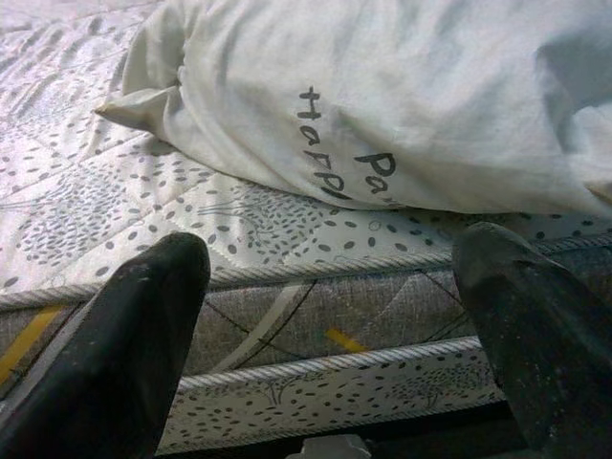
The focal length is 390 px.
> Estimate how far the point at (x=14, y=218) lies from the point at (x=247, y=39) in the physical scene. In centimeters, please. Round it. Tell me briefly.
Around 21 centimetres, point to point.
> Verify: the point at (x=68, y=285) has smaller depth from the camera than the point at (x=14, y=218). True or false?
True
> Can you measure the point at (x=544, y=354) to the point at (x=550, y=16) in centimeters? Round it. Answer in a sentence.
It comes to 18 centimetres.
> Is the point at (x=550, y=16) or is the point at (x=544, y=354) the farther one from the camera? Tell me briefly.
The point at (x=550, y=16), I'd say.
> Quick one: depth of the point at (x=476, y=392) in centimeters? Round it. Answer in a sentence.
That's 37 centimetres.
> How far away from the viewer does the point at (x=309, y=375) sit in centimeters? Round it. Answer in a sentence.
It's roughly 28 centimetres from the lens.
